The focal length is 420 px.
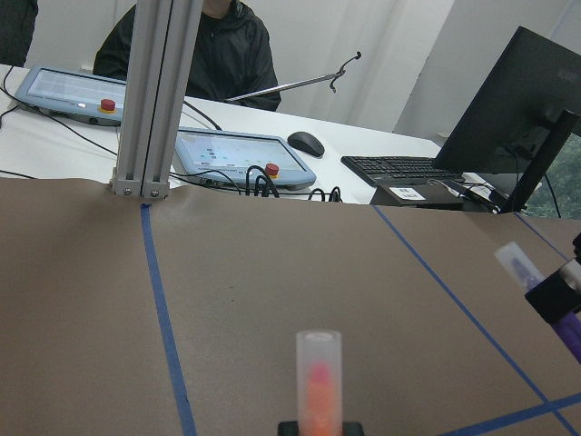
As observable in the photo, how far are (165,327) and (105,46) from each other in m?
1.199

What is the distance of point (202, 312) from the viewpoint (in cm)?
42.0

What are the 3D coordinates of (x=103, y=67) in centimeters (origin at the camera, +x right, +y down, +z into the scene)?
(-57.7, -46.8, 129.3)

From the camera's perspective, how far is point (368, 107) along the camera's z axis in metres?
2.485

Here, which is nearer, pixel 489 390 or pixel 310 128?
pixel 489 390

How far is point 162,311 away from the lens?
0.407m

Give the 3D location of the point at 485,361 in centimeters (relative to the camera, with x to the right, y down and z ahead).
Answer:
(23.0, 16.7, 49.8)

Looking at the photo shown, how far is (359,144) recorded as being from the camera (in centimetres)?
135.6

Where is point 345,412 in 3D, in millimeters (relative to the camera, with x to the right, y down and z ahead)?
(49, 173, 377)

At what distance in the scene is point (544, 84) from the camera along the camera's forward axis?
3.002 ft

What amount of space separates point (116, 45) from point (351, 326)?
1.204 metres

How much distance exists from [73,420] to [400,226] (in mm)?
560

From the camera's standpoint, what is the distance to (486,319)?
0.572 m

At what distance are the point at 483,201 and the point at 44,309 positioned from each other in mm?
1057

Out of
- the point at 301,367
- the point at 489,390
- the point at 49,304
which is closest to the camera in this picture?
the point at 301,367

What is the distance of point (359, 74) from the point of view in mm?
2537

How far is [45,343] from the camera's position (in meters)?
0.340

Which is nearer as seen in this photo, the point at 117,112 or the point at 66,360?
the point at 66,360

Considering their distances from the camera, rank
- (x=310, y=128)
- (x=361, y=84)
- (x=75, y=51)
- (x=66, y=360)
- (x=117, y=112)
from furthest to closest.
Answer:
(x=361, y=84) → (x=75, y=51) → (x=310, y=128) → (x=117, y=112) → (x=66, y=360)

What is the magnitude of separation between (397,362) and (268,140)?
2.360 feet

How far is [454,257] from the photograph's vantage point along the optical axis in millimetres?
690

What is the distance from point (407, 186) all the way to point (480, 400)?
611 millimetres

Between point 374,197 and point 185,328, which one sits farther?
point 374,197
